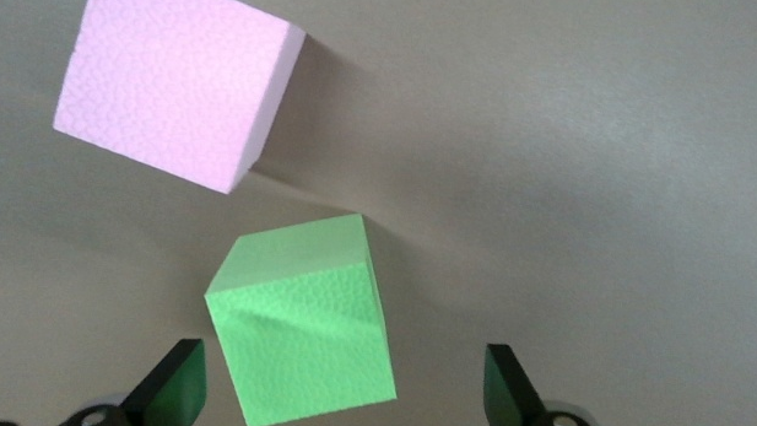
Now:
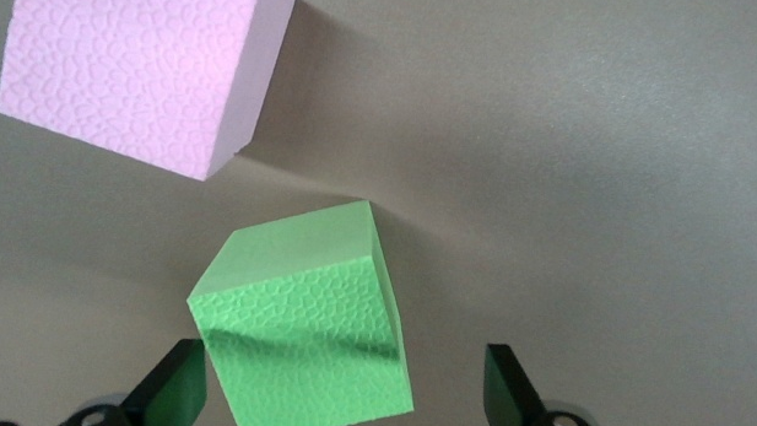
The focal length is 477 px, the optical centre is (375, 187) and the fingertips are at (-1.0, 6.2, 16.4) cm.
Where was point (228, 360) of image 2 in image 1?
[237, 349]
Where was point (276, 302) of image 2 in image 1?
[282, 299]
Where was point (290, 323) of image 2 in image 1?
[293, 318]
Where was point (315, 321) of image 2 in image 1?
[316, 317]
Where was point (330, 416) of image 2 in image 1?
[323, 402]
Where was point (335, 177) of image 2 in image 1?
[332, 192]
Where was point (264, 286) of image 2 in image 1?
[272, 286]
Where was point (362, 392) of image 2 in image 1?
[352, 381]
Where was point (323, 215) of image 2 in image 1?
[321, 225]
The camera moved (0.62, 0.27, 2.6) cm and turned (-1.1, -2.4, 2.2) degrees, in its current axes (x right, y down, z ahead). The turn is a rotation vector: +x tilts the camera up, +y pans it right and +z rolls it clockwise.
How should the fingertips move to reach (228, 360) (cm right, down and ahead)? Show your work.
Match in image 1: (237, 349)
Lens distortion: small
Without the rotation = (237, 349) rotated by (1.1, 2.4, -2.2) degrees = (265, 342)
Parallax in x = 265 - 228 = 37 px
Pixels from centre = 265 - 375 = -110 px
Depth = (focal length * move right - pixels from centre * move ahead) / parallax = (477 * 0.62 - (-110) * 2.6) / 37 = (295.74 - (-286)) / 37 = 581.74 / 37 = 15.7 cm
Right of the camera = (x - centre x) * depth / focal length = (228 - 375) * 15.7 / 477 = -4.8 cm
Down from the camera = (y - centre y) * depth / focal length = (360 - 187) * 15.7 / 477 = 5.7 cm
From the fingertips = (right, down, depth) - fingertips = (-4.8, 5.7, 15.7) - (-1.0, 6.2, 16.4) = (-3.8, -0.5, -0.7) cm
Would the fingertips close on that exact spot? maybe
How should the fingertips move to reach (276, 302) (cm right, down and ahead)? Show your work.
Match in image 1: (282, 299)
Lens distortion: small
Without the rotation = (282, 299) rotated by (1.1, 2.4, -2.2) degrees = (307, 292)
Parallax in x = 307 - 276 = 31 px
Pixels from centre = 307 - 375 = -68 px
Depth = (focal length * move right - pixels from centre * move ahead) / parallax = (477 * 0.62 - (-68) * 2.6) / 31 = (295.74 - (-176.8)) / 31 = 472.54 / 31 = 15.2 cm
Right of the camera = (x - centre x) * depth / focal length = (276 - 375) * 15.2 / 477 = -3.2 cm
Down from the camera = (y - centre y) * depth / focal length = (302 - 187) * 15.2 / 477 = 3.7 cm
From the fingertips = (right, down, depth) - fingertips = (-3.2, 3.7, 15.2) - (-1.0, 6.2, 16.4) = (-2.2, -2.5, -1.2) cm
Would the fingertips close on that exact spot? no
